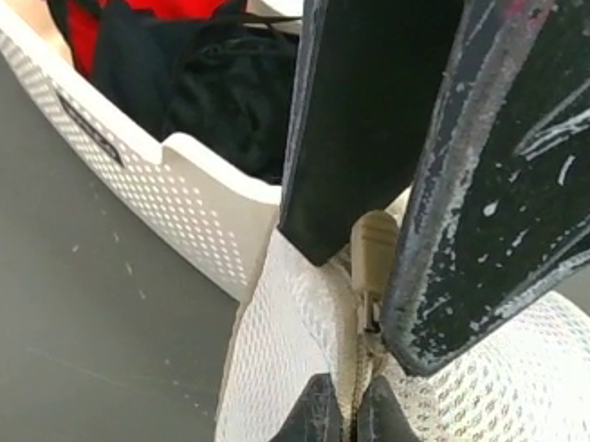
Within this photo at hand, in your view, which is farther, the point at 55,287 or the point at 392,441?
the point at 55,287

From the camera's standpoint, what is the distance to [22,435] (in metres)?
0.442

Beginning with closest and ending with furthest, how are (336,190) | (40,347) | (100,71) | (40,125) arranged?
(336,190)
(40,347)
(100,71)
(40,125)

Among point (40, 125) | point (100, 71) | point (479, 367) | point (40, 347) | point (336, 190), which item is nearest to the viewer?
point (336, 190)

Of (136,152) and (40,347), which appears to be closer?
(136,152)

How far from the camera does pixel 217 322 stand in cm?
47.7

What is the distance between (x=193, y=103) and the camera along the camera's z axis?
0.464m

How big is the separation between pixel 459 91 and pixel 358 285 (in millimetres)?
55

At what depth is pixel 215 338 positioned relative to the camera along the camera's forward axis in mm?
471

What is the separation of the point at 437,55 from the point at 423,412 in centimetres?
7.5

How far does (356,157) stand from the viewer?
0.133m

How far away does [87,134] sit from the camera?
0.440 m

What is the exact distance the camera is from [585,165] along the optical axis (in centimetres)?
9.8

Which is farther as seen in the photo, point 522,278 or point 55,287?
point 55,287

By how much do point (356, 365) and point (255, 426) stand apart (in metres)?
0.085

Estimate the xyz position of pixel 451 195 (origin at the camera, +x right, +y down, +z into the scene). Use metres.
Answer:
(0.021, -0.003, 0.092)

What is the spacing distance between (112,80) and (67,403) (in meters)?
0.217

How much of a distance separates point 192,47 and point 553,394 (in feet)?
1.235

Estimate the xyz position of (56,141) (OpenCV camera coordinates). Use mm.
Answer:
(-179, -58, 554)

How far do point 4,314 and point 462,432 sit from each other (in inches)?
15.84

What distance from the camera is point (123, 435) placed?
0.440 metres

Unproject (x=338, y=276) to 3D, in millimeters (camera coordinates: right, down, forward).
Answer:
(9, 12, 144)

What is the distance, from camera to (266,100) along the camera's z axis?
462 mm
